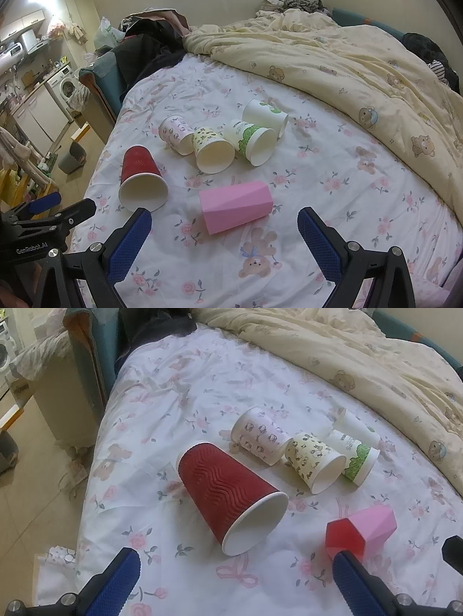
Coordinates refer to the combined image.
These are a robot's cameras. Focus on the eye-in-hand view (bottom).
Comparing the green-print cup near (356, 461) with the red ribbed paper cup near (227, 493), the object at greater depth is the green-print cup.
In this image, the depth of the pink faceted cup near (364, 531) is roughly 21.4cm.
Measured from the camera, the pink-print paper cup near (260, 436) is 30.2cm away.
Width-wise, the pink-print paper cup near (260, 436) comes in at 5.5cm.
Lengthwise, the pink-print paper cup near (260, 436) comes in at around 7.8cm.
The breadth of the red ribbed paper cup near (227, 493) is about 7.1cm.
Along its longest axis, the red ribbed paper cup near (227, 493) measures 13.5cm.
